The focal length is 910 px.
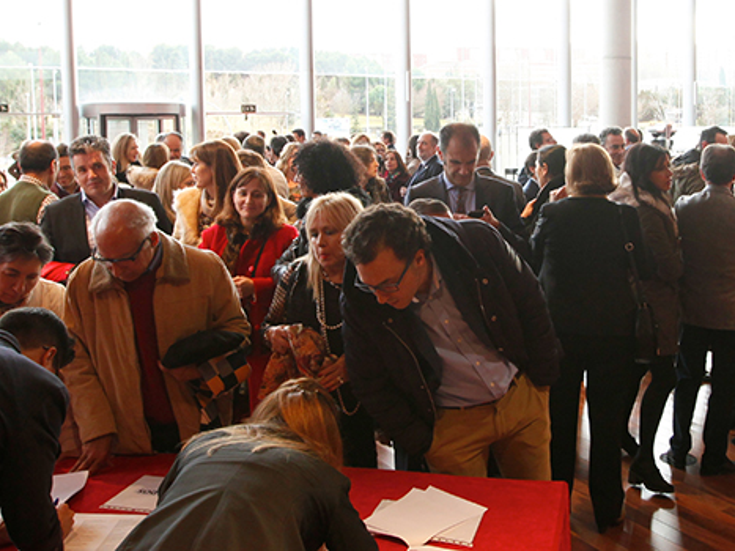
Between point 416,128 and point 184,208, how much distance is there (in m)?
11.5

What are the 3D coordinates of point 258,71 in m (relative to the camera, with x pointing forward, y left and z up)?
(13.87, 1.68, 3.14)

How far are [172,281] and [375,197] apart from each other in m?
2.44

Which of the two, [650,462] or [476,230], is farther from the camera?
[650,462]

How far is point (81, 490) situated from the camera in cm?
247

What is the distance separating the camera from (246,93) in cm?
1391

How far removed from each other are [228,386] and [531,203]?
2481 millimetres

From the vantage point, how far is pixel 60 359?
2121 millimetres

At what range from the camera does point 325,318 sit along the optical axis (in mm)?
2887

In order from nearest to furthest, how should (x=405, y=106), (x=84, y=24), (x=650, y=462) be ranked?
1. (x=650, y=462)
2. (x=84, y=24)
3. (x=405, y=106)

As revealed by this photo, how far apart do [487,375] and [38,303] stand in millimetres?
1391

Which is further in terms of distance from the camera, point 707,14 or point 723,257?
point 707,14

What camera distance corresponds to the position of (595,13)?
51.6ft

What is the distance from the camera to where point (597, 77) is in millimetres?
16775

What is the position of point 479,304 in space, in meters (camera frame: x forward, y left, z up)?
(2.68, -0.33, -0.09)

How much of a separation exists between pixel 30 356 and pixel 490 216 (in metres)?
2.17

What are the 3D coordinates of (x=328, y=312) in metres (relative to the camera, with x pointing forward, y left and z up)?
(2.89, 0.13, -0.12)

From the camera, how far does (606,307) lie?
3.31m

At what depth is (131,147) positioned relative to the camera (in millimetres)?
6026

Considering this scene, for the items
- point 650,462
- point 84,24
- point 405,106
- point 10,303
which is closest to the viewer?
point 10,303

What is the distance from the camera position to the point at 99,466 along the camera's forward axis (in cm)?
265

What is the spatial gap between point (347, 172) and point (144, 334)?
1.30 metres

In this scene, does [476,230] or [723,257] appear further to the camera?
[723,257]
